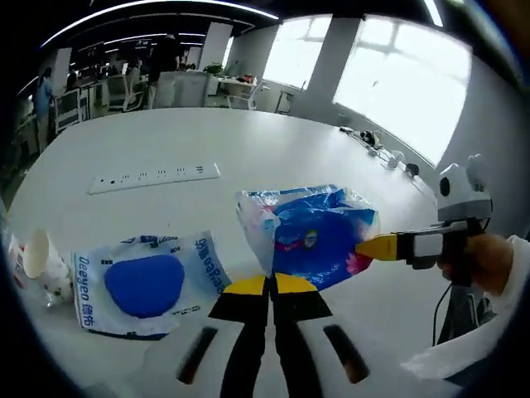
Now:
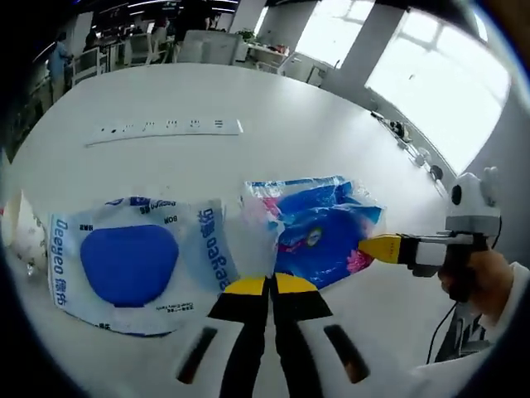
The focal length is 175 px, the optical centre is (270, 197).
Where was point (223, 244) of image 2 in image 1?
[216, 261]
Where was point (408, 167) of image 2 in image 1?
[382, 173]
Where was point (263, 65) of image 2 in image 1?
[234, 98]
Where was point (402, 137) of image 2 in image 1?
[372, 145]
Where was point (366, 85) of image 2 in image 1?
[333, 101]
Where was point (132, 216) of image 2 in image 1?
[144, 250]
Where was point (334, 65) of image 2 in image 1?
[301, 86]
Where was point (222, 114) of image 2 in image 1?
[202, 159]
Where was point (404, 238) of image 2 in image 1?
moved
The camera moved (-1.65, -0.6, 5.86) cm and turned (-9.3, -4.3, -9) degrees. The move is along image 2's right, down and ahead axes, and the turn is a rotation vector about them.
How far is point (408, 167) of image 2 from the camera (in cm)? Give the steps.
Same point in image 1: (382, 173)
Lens distortion: too large to triangulate
Estimated depth ~ 56.7 cm
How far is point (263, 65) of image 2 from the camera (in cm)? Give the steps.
Same point in image 1: (234, 98)
Lens distortion: too large to triangulate
Estimated depth ~ 203.8 cm
